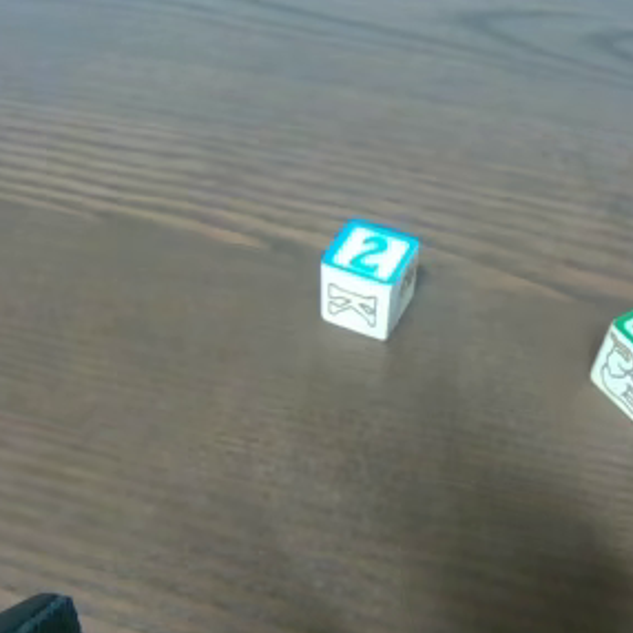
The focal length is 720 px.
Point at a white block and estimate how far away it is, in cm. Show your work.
Location: (372, 253)
Edge pixels: (350, 327), (383, 229)
Size in the image = sqrt((383 - 350)**2 + (327 - 229)**2) = 103 px
Real size ~ 4.0 cm
Depth = focal length * real size / size in the image = 720 * 4.0 / 103 = 28.0 cm
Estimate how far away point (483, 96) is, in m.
0.407
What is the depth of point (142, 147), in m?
0.351
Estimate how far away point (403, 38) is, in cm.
44.2
